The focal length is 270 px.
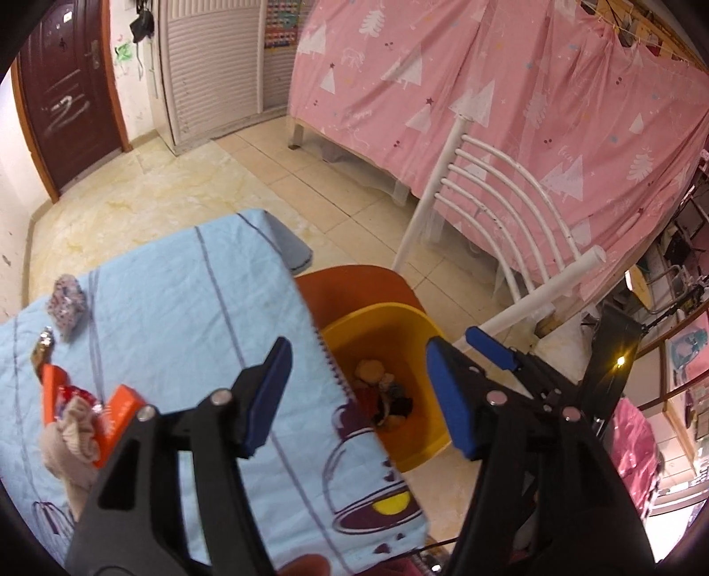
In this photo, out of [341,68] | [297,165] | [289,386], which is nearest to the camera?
[289,386]

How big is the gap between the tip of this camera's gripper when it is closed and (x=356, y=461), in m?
0.126

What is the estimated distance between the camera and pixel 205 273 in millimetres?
256

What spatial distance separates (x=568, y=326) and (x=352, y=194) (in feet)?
5.033

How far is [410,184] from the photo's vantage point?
123.1 centimetres

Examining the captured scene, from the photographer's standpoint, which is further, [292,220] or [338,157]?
[338,157]

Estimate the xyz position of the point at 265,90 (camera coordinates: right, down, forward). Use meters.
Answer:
(-0.746, -1.518, 1.712)

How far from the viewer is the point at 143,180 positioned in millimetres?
1337

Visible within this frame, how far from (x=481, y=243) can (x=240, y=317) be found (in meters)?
1.159

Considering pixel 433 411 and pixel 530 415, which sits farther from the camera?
pixel 433 411

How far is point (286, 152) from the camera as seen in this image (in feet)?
5.492

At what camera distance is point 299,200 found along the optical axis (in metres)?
1.425

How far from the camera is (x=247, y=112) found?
1743 mm

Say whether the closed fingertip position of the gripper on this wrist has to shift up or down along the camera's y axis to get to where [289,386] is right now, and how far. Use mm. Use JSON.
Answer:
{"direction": "down", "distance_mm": 56}

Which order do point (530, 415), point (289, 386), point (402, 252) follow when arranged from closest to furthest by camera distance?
point (530, 415), point (289, 386), point (402, 252)

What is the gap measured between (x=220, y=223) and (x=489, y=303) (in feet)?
4.195

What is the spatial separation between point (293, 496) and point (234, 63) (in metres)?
2.197

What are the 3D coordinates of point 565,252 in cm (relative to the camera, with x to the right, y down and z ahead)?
(87.6, -11.6, 91.5)

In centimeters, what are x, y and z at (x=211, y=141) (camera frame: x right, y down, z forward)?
(-111.1, -104.6, 165.4)

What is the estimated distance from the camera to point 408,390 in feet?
1.675

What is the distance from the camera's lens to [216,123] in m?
1.603

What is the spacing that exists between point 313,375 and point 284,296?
8.3 centimetres

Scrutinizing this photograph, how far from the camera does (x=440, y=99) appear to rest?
959mm

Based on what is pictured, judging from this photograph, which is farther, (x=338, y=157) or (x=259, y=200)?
(x=338, y=157)

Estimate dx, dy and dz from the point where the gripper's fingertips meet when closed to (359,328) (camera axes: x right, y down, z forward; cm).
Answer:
(0.1, 4.0, 29.1)

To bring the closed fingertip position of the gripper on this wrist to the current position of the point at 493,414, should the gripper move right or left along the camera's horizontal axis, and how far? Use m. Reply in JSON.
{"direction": "right", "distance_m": 0.041}

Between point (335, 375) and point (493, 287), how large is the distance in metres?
1.299
